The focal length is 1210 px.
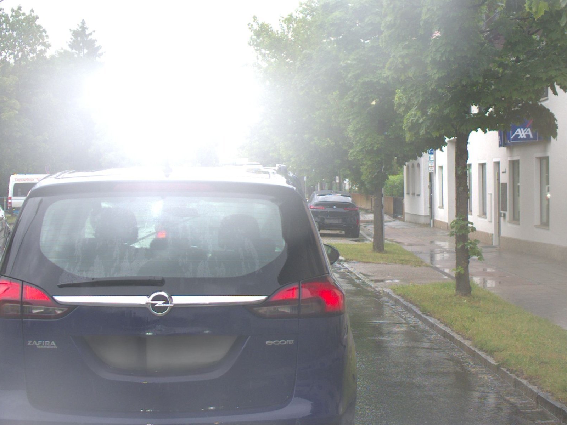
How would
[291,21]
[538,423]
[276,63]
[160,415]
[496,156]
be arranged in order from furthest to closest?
[276,63] → [291,21] → [496,156] → [538,423] → [160,415]

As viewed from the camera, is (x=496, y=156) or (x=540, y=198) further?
(x=496, y=156)

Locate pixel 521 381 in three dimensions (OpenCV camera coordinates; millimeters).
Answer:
(1874, 1328, 9608)

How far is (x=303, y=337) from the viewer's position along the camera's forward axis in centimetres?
523

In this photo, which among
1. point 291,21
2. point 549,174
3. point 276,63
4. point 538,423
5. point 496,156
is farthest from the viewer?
point 276,63

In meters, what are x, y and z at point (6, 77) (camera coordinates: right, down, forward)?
(-12.62, -6.10, 55.09)

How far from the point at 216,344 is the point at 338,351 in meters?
0.53

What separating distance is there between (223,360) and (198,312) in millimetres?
231

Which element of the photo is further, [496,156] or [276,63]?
[276,63]

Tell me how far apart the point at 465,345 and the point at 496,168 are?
25.3 meters

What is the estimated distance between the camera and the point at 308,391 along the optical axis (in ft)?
17.1

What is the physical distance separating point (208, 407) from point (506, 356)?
236 inches

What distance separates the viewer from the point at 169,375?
16.9 feet

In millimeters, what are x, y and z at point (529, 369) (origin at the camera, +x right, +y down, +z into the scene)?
(1959, 1243, 9705)

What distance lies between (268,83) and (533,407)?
150ft

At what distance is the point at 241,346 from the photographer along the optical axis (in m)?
5.15

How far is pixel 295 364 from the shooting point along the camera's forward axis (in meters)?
5.21

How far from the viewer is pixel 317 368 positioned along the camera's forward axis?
520cm

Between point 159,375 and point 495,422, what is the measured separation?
3743 mm

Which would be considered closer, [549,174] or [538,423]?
[538,423]

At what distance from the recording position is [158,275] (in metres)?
5.16

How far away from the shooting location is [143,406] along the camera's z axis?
512cm

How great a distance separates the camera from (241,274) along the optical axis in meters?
5.14
